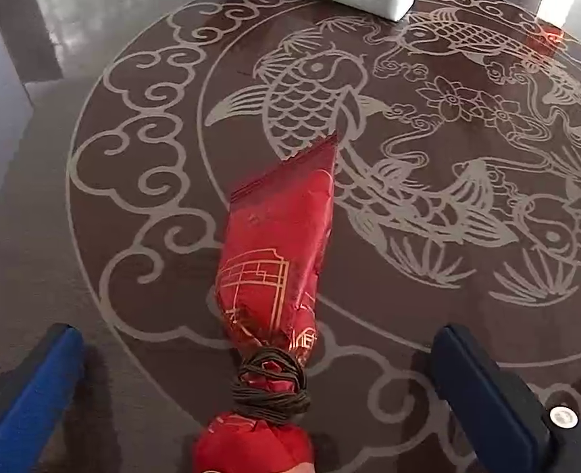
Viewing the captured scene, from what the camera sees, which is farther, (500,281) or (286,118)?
(286,118)

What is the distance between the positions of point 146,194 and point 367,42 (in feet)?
0.46

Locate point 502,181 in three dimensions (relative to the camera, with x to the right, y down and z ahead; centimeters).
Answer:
(8.6, -2.0, 15.0)

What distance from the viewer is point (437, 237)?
0.13 m

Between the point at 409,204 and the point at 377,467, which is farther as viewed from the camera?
the point at 409,204

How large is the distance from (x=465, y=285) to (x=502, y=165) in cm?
6.3

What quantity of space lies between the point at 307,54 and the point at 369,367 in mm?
145

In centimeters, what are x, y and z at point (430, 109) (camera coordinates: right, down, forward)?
(6.3, -5.5, 17.0)

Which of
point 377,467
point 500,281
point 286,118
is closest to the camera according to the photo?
point 377,467

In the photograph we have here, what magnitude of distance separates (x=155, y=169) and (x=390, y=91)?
108mm

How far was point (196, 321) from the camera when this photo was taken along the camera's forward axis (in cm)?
11.5

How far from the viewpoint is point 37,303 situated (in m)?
0.11

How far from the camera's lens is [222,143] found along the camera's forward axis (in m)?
0.15

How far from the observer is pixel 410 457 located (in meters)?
0.10

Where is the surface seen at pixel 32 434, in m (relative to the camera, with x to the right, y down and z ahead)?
(-0.054, 0.045, 0.070)

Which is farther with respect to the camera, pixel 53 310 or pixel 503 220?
pixel 503 220

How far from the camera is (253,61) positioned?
180 mm

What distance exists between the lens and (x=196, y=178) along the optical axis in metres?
0.14

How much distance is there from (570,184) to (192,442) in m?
0.18

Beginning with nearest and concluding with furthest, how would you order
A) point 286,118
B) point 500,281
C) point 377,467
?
point 377,467 → point 500,281 → point 286,118

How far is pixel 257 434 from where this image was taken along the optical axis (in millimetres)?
77

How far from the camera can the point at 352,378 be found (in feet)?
0.36

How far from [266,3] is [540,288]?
0.670ft
